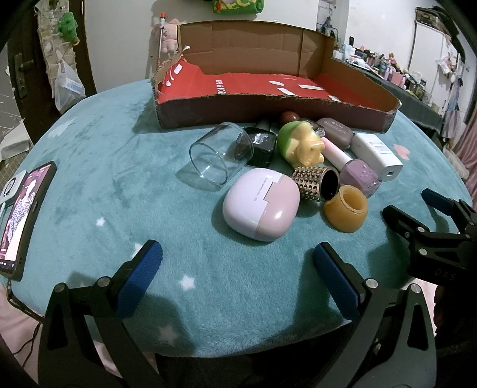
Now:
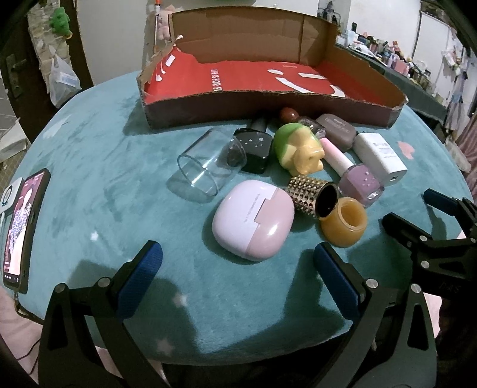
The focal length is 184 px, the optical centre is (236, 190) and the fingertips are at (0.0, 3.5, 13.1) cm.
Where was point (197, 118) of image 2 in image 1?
[204, 119]
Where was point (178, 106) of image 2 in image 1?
[188, 106]
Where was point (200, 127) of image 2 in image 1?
[207, 128]
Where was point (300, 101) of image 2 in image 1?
[300, 105]
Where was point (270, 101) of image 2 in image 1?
[272, 105]
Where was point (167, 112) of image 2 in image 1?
[177, 112]
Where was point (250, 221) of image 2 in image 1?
[259, 200]
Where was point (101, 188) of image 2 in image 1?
[109, 179]
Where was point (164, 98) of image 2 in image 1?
[176, 98]
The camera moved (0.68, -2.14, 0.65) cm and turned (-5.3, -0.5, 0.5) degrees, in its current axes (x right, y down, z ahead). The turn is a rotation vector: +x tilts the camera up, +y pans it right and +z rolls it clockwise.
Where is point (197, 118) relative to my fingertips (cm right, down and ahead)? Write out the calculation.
Match in image 1: (204, 119)
Lens distortion: small
With the camera's turn undone = (204, 119) rotated by (5.3, 0.5, -0.5) degrees = (204, 99)
Shift in y = 99 − 118 = -19 px
Pixels from centre = 99 − 190 = -91 px
Depth = (focal length × move down − pixels from centre × move ahead) / shift = (184 × (-2.14) − (-91) × 0.65) / (-19) = (-393.76 − (-59.15)) / (-19) = -334.61 / (-19) = 17.6 cm
Right of the camera ≈ -4.1 cm
Down from the camera ≈ -7.5 cm
Offset = (right, down, depth) − fingertips = (-4.1, -7.5, 17.6) − (0.0, 3.5, 13.1) = (-4.1, -11.0, 4.5) cm
Is that point where the fingertips would close? no
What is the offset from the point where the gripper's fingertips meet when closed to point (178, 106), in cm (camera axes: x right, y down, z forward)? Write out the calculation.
Match in image 1: (188, 106)
Lens distortion: large, but it has little effect on this depth
With the camera's turn undone = (188, 106) rotated by (5.3, 0.5, -0.5) degrees = (187, 85)
Shift in y = 85 − 106 = -21 px
Pixels from centre = 85 − 190 = -105 px
Depth = (focal length × move down − pixels from centre × move ahead) / shift = (184 × (-2.14) − (-105) × 0.65) / (-21) = (-393.76 − (-68.25)) / (-21) = -325.51 / (-21) = 15.5 cm
Right of the camera ≈ -5.5 cm
Down from the camera ≈ -8.0 cm
Offset = (right, down, depth) − fingertips = (-5.5, -8.0, 15.5) − (0.0, 3.5, 13.1) = (-5.5, -11.5, 2.4) cm
Is that point where the fingertips would close? no
